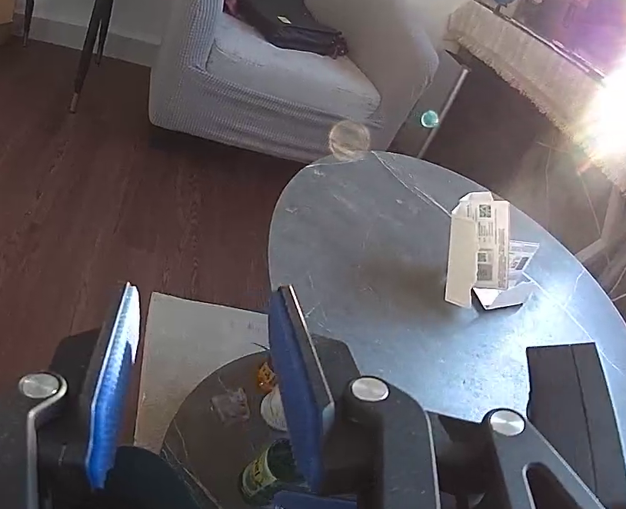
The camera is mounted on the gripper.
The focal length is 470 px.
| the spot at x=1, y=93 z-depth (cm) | 112 |
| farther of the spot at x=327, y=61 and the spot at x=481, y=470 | spot at x=327, y=61 |
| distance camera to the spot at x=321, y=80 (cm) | 114 |
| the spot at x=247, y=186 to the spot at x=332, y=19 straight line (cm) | 62 |
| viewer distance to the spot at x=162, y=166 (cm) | 120 |
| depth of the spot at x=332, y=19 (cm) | 138 |
